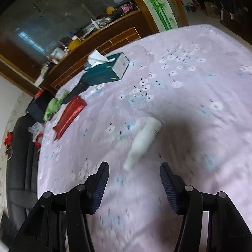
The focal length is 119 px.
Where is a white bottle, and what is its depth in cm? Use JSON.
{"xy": [144, 141], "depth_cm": 19.5}
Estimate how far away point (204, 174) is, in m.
0.151
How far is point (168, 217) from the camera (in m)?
0.149
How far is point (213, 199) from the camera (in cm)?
6.2
